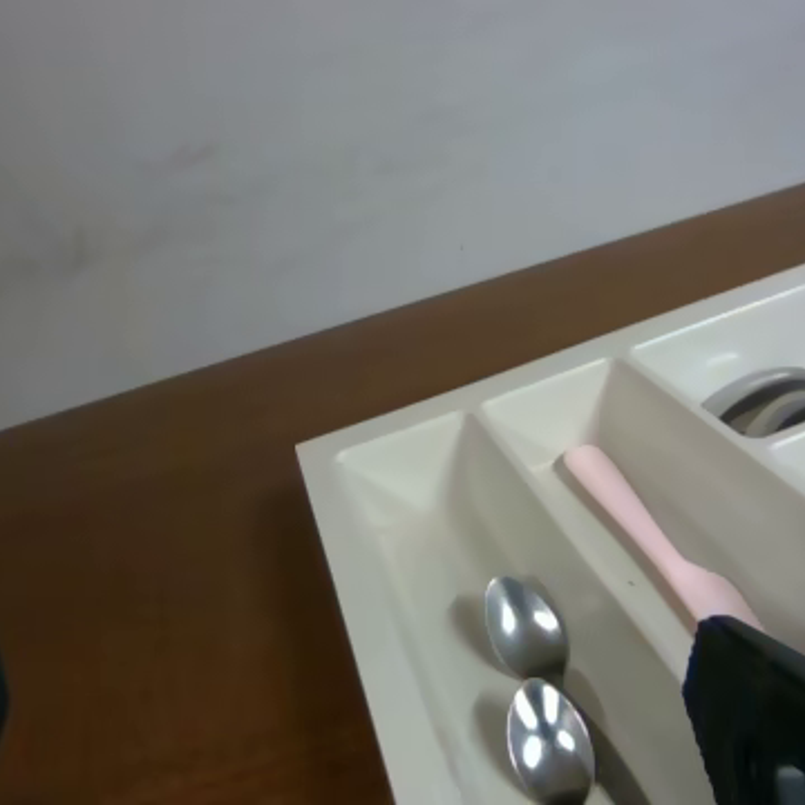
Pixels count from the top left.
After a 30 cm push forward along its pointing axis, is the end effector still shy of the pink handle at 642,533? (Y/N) N
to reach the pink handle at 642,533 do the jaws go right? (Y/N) Y
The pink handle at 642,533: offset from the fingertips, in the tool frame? right 12.9 cm / down 11.9 cm / forward 19.1 cm
